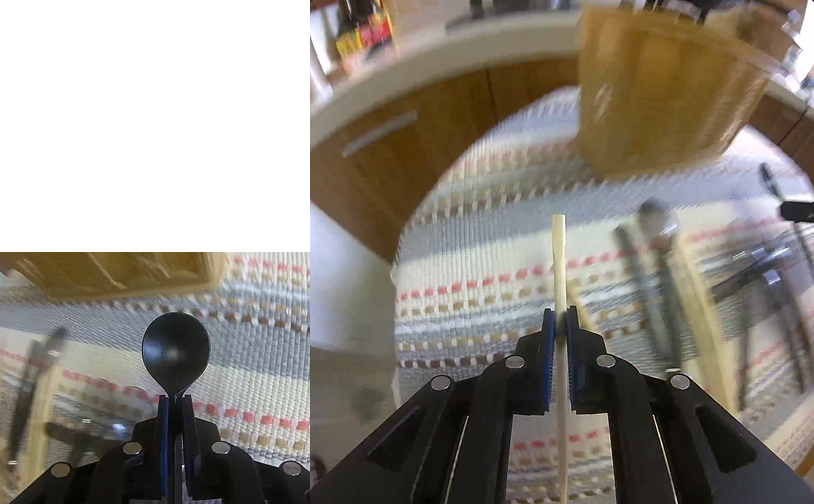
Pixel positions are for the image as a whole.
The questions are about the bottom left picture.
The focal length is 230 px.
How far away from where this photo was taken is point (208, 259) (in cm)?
14.4

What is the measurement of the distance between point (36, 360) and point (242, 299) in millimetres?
203

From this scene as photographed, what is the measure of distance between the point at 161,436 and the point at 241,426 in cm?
7.7

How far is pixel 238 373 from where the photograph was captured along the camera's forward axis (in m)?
0.149

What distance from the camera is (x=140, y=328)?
18.1 centimetres

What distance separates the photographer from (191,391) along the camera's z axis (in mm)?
158

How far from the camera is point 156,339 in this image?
123 mm

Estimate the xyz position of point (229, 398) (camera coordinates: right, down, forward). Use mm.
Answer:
(50, 14, 148)

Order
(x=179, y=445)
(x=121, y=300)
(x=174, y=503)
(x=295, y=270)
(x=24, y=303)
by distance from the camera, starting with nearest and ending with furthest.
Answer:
(x=174, y=503)
(x=179, y=445)
(x=295, y=270)
(x=121, y=300)
(x=24, y=303)

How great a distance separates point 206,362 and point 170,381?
2.2cm

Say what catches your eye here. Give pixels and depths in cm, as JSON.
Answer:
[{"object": "black spoon", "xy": [176, 346], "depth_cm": 12.2}]

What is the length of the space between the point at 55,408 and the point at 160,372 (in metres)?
0.120

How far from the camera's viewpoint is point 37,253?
5.61 inches

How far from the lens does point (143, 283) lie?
0.172 meters

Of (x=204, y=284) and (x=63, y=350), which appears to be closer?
(x=204, y=284)

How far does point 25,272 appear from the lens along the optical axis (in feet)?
0.582

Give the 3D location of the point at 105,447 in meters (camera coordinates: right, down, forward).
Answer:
(-0.039, 0.055, 0.170)

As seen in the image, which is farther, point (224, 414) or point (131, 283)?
point (131, 283)
